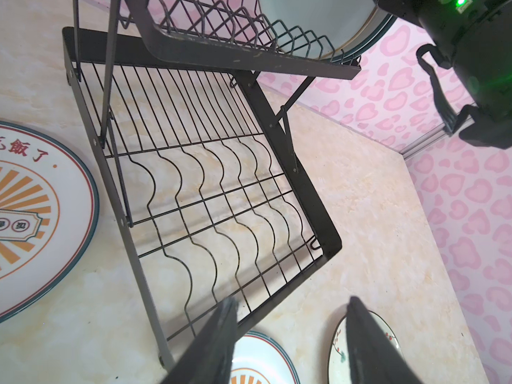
To point the jaws dead-on at the cream floral plate located at 338,367, how much should they move horizontally and vertically in the tool frame, in mm? Answer: right by 74 millimeters / down by 337 millimeters
Is the cream floral plate located at 338,367 still farther away than 60 millimeters along the line the tool tip is pointing? (Y/N) Answer: Y
Looking at the image, does the dish rack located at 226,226 sit to the right of the end effector? (Y/N) Answer: N
how far do the fingers have to go forward to get to the dish rack
Answer in mm. Answer: 230 millimeters
